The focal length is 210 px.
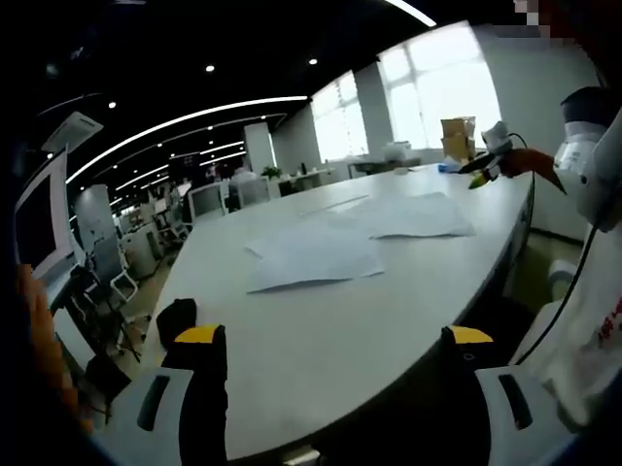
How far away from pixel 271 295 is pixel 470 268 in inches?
11.43

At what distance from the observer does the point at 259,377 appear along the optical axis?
0.149 m

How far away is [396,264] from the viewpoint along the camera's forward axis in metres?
0.297

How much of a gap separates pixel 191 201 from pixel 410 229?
2.163 metres

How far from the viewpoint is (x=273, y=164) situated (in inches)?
232.12

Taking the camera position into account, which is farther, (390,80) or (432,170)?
(390,80)

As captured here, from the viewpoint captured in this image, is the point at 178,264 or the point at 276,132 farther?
the point at 276,132

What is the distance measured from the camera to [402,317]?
0.195 metres

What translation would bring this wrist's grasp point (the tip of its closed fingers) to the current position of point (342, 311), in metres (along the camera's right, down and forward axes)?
(0.017, 0.040, 0.101)

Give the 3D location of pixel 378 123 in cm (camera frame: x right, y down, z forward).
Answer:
(81.9, -184.5, 302.9)

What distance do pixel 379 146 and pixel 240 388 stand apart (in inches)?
141.90

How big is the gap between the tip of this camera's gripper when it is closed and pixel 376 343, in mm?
87

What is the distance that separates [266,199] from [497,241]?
105.17 inches

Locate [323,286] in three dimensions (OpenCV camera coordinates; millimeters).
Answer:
(-9, 75, 280)

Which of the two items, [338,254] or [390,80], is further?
[390,80]

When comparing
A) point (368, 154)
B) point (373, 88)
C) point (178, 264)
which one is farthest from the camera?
point (368, 154)

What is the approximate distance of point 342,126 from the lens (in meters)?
3.863

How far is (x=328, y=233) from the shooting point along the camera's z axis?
47.1cm

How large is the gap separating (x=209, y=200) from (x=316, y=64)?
10.750 feet

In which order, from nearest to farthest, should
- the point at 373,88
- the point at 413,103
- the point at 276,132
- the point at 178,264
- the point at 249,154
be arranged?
the point at 178,264, the point at 413,103, the point at 373,88, the point at 249,154, the point at 276,132

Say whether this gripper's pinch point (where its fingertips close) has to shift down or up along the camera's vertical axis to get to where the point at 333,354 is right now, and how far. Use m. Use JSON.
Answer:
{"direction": "down", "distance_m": 0.064}

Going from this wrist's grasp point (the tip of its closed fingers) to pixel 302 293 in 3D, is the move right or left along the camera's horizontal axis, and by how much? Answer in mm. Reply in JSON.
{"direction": "left", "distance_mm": 35}

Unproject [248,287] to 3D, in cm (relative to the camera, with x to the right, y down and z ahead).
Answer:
(-13.1, 8.8, 30.3)

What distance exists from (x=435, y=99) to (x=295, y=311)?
3027 mm

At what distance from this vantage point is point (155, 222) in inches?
98.97

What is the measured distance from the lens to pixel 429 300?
0.686ft

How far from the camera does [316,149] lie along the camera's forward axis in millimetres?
5009
